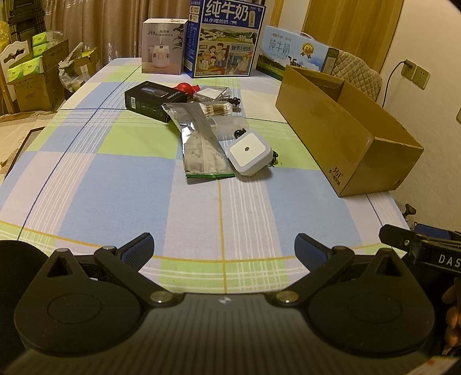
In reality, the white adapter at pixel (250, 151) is 6.7 cm wide.
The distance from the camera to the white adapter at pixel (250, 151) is 34.2 cm.
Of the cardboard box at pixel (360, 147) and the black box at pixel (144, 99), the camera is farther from the black box.
